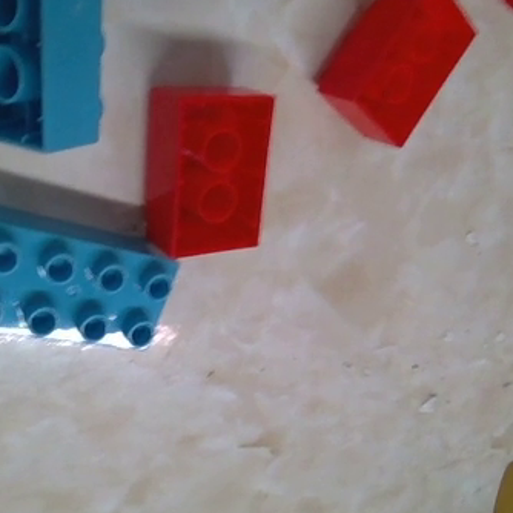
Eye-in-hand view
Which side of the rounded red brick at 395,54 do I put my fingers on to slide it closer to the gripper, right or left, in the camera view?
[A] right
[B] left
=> A
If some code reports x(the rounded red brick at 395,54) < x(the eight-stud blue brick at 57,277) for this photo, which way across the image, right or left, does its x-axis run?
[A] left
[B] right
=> A
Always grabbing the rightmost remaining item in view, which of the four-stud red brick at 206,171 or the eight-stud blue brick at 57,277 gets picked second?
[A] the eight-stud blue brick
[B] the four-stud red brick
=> A
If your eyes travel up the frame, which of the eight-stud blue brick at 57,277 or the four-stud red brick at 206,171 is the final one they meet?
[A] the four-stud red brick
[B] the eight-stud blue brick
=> A
